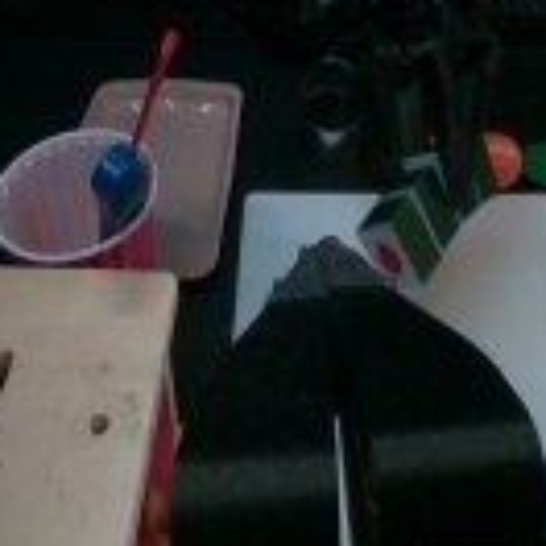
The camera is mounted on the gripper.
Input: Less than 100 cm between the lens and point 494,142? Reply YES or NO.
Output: YES
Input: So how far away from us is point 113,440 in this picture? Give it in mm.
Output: 281 mm
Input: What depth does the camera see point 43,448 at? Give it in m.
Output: 0.281 m
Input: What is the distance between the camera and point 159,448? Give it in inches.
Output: 13.1 in
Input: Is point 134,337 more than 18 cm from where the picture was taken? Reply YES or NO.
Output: YES
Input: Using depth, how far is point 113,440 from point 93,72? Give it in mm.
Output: 444 mm
